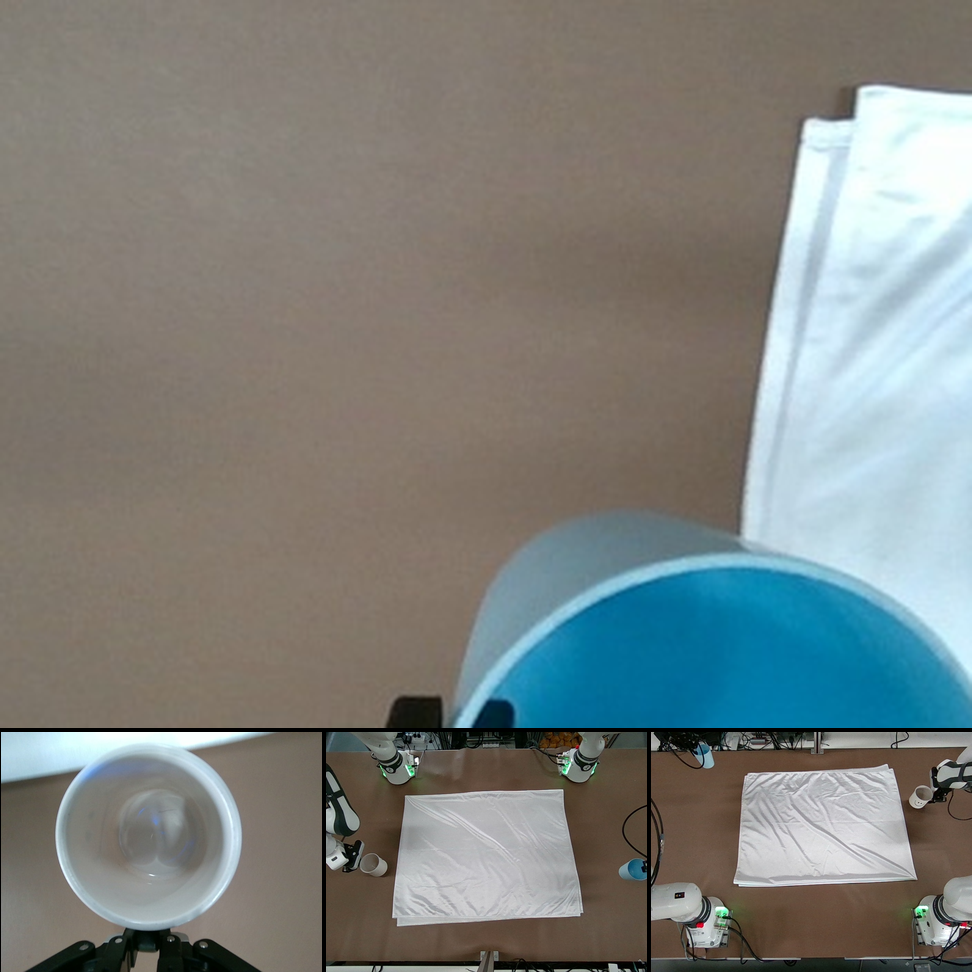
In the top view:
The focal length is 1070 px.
Tell me which of the point at (42, 174) and the rim wall at (487, 680) is more distant from the lens. point at (42, 174)
Range to the point at (567, 461)? Measure in centimetres. Digits only. 45.4
what depth is the point at (731, 310) at
Measure in centimetres. Digits only. 44.4
